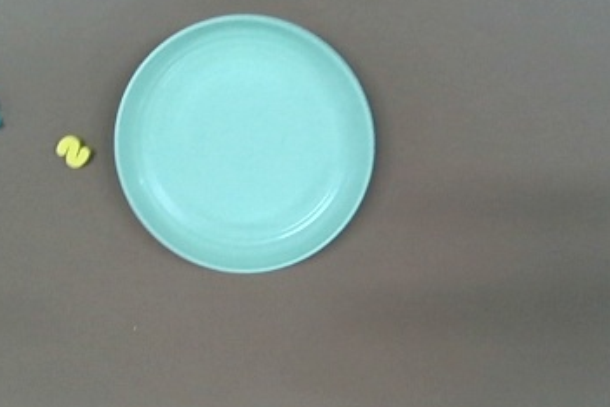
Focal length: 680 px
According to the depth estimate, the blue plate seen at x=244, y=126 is 0.527 metres from the camera.
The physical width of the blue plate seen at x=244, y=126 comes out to 0.198 metres.
